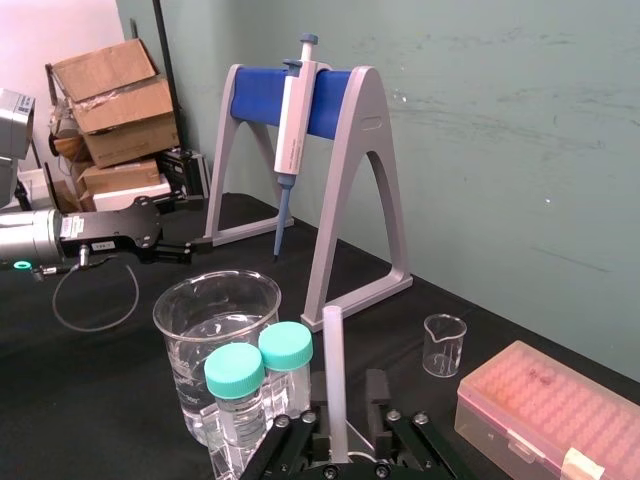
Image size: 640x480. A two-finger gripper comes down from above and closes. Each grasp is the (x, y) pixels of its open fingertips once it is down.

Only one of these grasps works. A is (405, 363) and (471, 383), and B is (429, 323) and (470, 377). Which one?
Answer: B

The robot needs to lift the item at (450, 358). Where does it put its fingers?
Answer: [[410, 343], [473, 356]]

